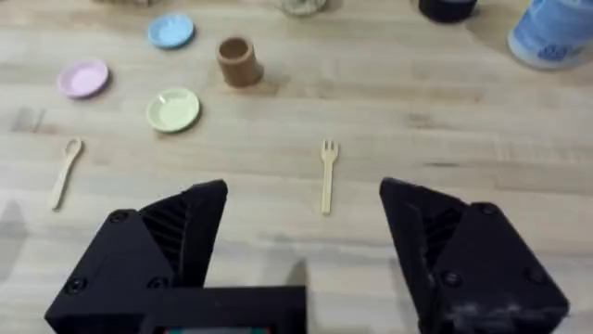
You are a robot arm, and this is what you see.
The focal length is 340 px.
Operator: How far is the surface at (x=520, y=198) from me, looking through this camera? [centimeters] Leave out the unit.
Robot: 44.4
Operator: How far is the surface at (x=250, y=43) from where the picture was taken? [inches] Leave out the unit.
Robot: 19.9
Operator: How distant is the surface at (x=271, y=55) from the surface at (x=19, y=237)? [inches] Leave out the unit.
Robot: 17.4
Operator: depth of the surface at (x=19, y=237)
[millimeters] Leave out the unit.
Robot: 443
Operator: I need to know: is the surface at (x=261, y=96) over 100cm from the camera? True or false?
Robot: false
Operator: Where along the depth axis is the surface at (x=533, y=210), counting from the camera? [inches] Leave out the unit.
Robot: 17.2
